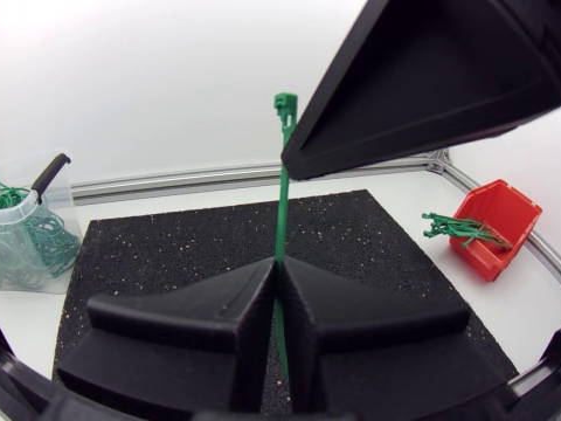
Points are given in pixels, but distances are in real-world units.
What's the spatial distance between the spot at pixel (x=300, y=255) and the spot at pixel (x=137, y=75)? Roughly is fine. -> 0.46 meters
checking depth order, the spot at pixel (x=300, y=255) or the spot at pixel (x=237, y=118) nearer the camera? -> The spot at pixel (x=300, y=255), it seems.
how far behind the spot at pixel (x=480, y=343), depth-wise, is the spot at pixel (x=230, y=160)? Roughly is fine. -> The spot at pixel (x=230, y=160) is 0.33 meters farther back.
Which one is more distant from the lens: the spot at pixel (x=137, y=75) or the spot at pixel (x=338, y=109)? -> The farther one is the spot at pixel (x=137, y=75).
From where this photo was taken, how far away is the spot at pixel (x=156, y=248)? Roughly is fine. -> About 0.40 meters from the camera.
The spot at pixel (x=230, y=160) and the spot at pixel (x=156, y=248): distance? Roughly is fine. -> Close to 0.28 meters.
